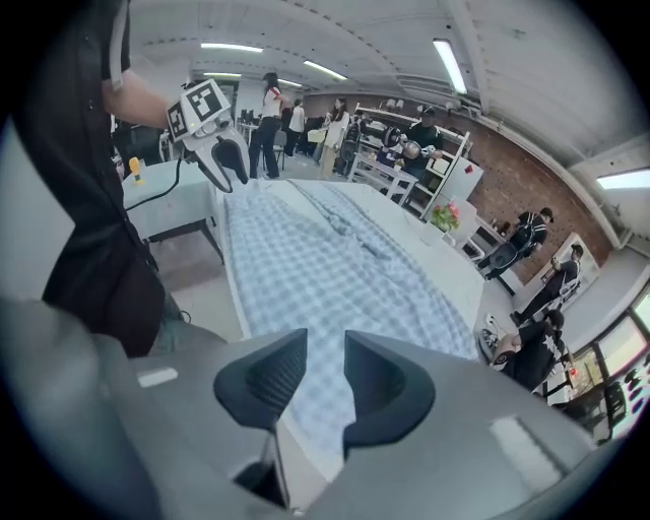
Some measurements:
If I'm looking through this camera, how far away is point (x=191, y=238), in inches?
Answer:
Somewhere near 43.2 in.
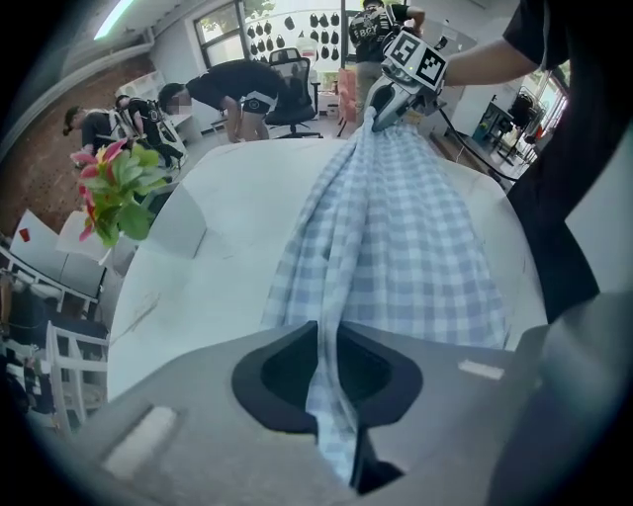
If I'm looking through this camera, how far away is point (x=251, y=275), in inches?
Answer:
Somewhere near 5.4 in.
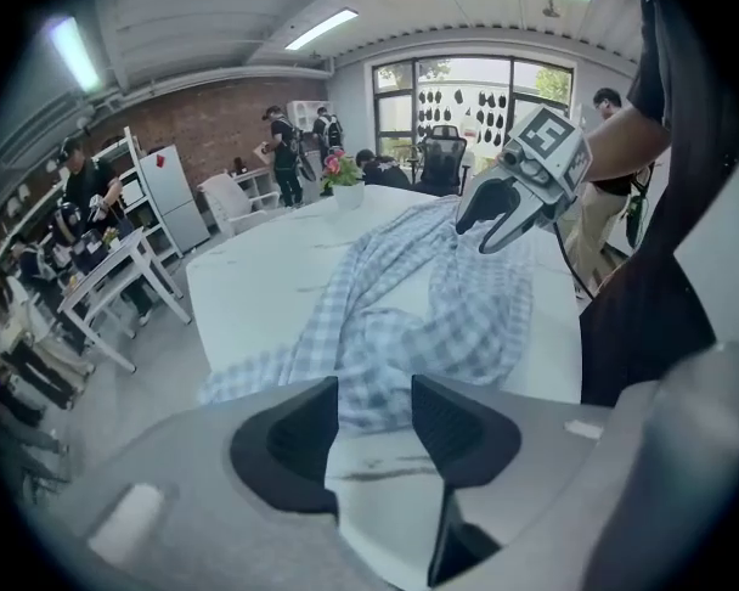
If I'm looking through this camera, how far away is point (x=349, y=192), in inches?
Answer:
Somewhere near 17.3 in.
